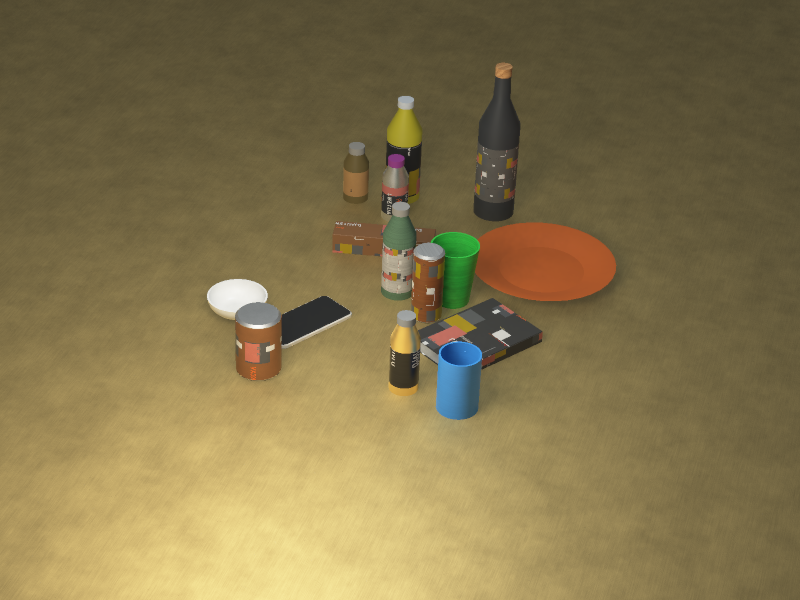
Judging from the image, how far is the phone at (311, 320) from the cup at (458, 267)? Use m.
0.26 m.
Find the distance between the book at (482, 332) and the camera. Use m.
3.09 m.
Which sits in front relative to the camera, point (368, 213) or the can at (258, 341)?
The can at (258, 341).
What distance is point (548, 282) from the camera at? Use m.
3.26 m.
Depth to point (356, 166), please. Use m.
3.43 m.
